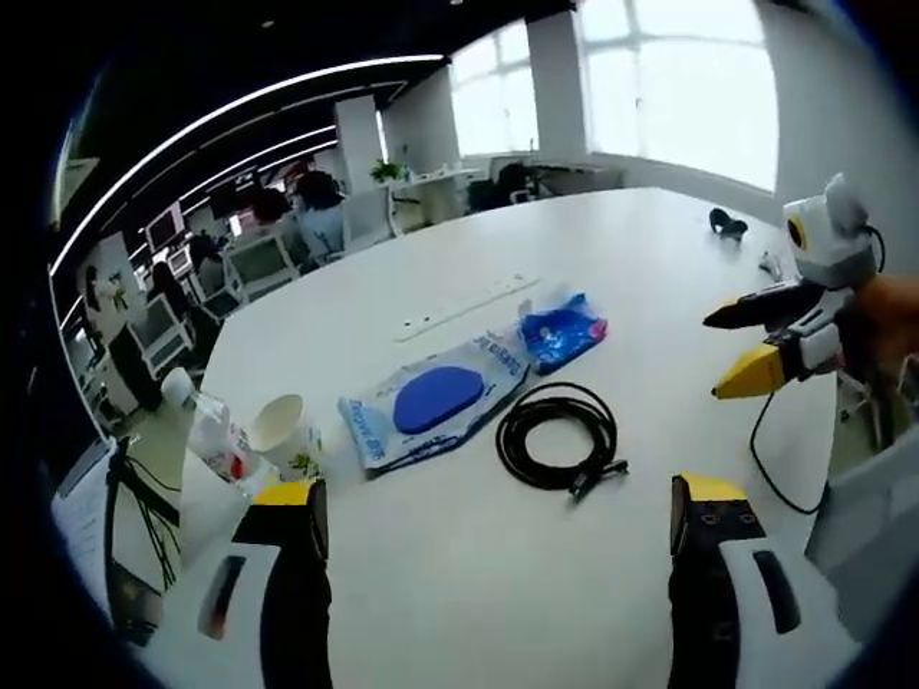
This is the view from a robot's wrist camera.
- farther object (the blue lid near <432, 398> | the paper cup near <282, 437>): the blue lid
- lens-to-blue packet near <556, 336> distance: 39.5cm
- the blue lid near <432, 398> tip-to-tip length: 11.1cm
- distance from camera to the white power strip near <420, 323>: 48.7cm
